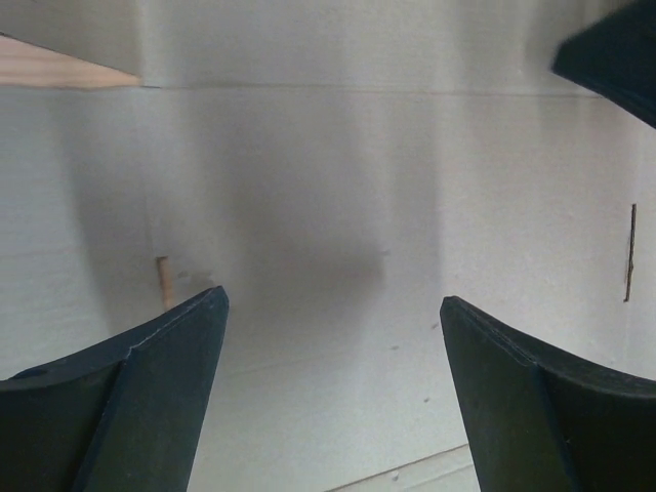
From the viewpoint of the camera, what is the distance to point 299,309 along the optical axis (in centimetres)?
17.0

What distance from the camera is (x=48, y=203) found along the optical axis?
5.28 inches

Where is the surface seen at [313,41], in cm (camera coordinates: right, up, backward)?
(-0.8, 8.2, -15.7)

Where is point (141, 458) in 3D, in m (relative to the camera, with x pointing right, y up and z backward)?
(-0.042, -0.046, -0.087)

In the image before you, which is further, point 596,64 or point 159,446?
point 596,64

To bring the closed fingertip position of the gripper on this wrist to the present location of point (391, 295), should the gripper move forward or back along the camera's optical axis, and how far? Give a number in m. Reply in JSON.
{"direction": "forward", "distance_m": 0.035}

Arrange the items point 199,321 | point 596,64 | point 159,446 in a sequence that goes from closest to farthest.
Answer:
point 159,446
point 199,321
point 596,64

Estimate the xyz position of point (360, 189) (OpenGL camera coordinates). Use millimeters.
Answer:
(11, 26, -172)

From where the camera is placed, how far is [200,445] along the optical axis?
0.163 m

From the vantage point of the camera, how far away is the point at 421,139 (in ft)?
0.588

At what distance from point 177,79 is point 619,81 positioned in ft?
0.532

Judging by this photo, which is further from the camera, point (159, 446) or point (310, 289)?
point (310, 289)

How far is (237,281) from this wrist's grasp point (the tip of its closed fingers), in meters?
0.040

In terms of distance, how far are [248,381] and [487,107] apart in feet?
0.542

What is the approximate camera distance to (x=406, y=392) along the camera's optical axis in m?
0.194

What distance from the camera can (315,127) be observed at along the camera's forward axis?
0.531 feet

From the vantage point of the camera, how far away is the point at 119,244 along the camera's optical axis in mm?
143

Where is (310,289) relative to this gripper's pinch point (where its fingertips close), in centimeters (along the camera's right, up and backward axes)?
(-1.0, 0.2, -2.1)

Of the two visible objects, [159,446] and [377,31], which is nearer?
[159,446]

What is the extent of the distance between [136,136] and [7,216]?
4.9cm

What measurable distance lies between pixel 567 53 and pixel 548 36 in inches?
1.81

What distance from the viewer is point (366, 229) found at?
6.92 inches

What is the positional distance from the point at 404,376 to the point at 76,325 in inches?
5.53

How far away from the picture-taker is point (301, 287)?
16.9 centimetres

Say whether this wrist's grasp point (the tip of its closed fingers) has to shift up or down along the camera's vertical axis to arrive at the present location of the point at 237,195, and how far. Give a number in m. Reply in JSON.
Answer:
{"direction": "up", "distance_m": 0.040}

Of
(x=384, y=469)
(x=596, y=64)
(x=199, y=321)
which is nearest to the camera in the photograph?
(x=199, y=321)

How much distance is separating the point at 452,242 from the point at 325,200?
0.221 feet
